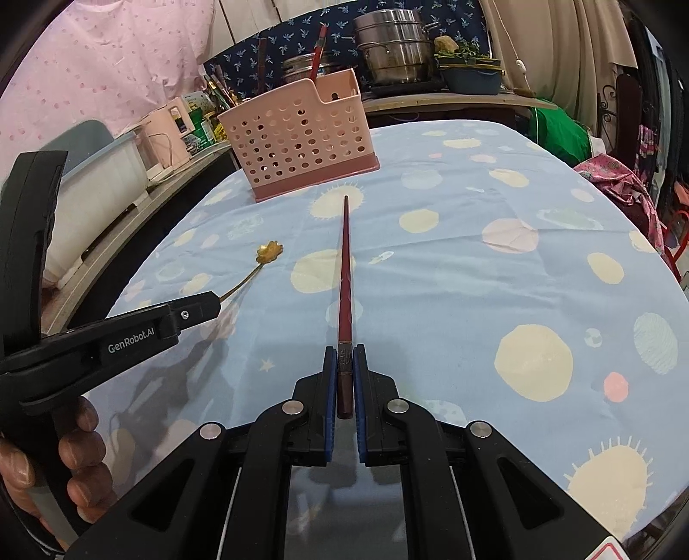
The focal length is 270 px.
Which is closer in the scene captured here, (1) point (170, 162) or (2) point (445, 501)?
(2) point (445, 501)

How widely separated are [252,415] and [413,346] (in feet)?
0.323

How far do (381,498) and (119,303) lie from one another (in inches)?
16.25

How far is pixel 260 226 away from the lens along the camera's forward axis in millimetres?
296

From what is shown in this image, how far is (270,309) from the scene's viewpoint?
0.631 feet

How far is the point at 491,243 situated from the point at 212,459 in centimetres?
20.5

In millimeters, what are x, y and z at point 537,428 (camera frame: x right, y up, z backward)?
(88, -64, -87)

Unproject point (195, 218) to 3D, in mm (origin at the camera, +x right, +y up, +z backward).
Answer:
(-269, 128, -411)

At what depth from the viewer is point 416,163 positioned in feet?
1.008

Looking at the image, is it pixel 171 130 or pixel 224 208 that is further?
pixel 171 130

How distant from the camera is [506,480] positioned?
0.152 feet

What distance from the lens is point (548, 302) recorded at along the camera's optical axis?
12.9 cm

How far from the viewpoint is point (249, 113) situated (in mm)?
265

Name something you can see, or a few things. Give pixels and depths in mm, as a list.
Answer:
- pink perforated utensil basket (302,138): 293 mm
- long dark red chopstick (345,267): 185 mm

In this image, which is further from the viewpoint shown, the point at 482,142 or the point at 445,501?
the point at 482,142

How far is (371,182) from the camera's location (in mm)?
294

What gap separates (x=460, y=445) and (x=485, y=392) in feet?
0.191

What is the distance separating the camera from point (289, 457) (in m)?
0.061
